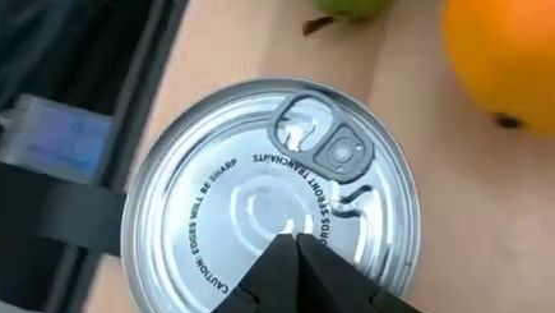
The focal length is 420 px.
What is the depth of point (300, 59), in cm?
15.1
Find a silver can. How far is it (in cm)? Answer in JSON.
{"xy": [271, 225], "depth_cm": 11.6}
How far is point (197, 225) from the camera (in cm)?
11.9
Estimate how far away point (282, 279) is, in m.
0.08
